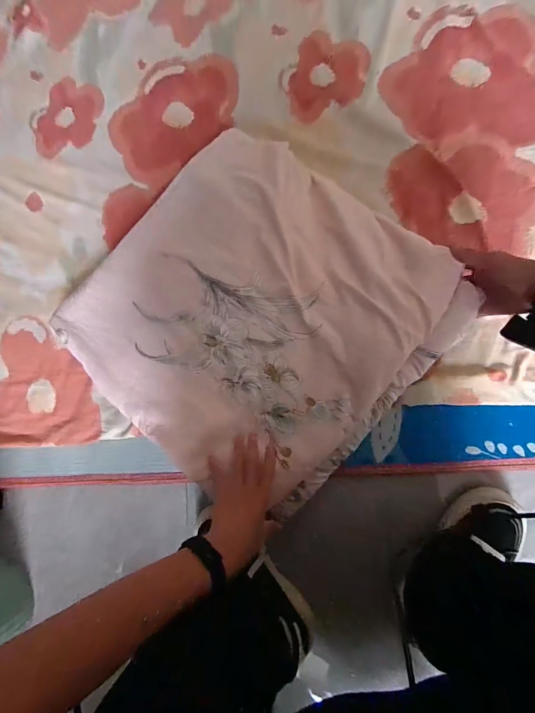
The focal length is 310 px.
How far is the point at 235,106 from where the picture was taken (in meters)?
0.68

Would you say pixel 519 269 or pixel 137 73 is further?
pixel 137 73

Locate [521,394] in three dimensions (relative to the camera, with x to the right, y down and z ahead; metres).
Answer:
(0.428, 0.064, 0.519)

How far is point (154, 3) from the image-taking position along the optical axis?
738mm

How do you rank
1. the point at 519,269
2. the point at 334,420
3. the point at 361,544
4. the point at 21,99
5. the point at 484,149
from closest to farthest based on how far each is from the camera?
the point at 519,269
the point at 334,420
the point at 361,544
the point at 484,149
the point at 21,99

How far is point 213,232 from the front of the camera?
0.52 m

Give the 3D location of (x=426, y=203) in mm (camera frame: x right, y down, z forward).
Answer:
(305, -294, 591)

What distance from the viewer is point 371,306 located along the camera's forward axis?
45.9cm

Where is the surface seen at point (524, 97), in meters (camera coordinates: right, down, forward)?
(0.491, -0.495, 0.588)

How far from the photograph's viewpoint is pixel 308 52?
662 millimetres

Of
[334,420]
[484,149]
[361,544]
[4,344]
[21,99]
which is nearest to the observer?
[334,420]

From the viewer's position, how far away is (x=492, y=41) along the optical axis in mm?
615

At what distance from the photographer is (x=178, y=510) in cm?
60.6

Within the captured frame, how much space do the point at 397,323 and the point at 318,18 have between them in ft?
2.35

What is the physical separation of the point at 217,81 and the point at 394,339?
0.70 meters

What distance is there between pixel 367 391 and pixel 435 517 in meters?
0.26

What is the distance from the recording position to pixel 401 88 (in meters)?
0.63

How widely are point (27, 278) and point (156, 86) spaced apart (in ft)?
1.70

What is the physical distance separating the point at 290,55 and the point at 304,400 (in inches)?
29.27

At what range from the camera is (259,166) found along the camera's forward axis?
521mm

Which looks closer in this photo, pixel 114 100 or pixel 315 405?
pixel 315 405

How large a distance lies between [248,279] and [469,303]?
0.34m

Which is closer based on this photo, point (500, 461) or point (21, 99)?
point (500, 461)
